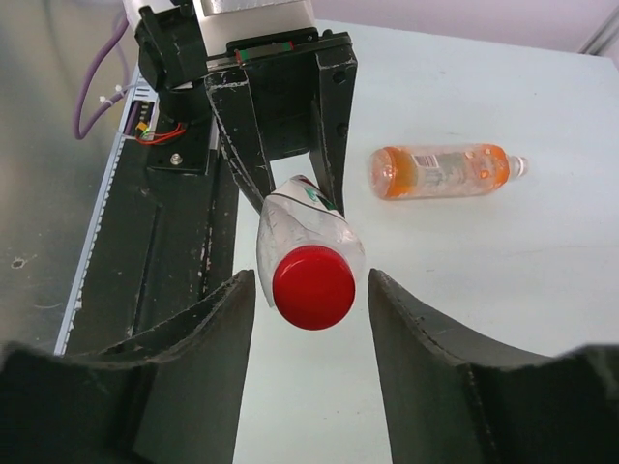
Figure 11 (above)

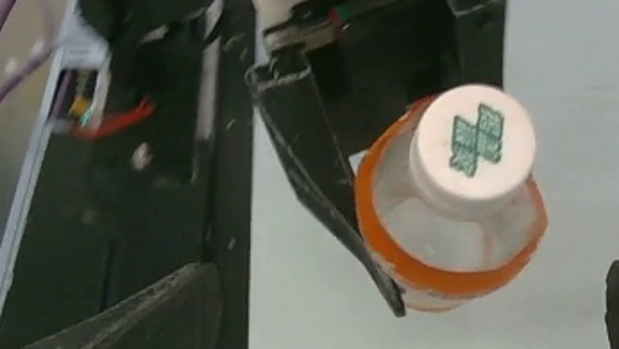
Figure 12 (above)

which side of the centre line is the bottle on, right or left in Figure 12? right
